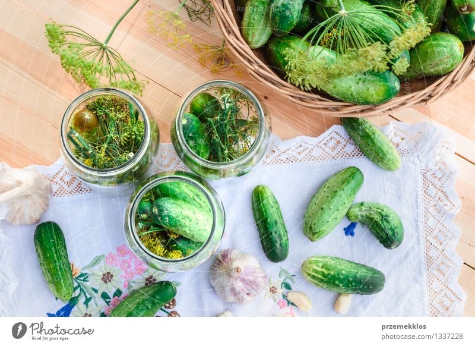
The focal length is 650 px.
Need depth of the open glass jar @ (108, 139) from the camera. Measure in mm. -> 642mm from the camera.
Guess how far the green cucumber @ (339, 85) is from the lens. Measure in mm. -> Maybe 650mm.
Tell me how far into the scene the glass jar @ (122, 171) sits, measured from the camera. Measure in mm. -> It's about 634mm away.
From the viewpoint of this shot, is the surface at (92, 24) under 310mm away? -> No.
How far away does the pickling cucumber @ (342, 275) sit from the point where this was shot (mm)? -> 700mm or so.
Find the distance between the surface at (32, 241) and the green cucumber @ (339, 85). Measure in mm. -> The distance is about 370mm.
If you measured straight from the open glass jar @ (108, 139) to the pickling cucumber @ (342, 275) with a ruler, what would you get (mm)? -> roughly 287mm
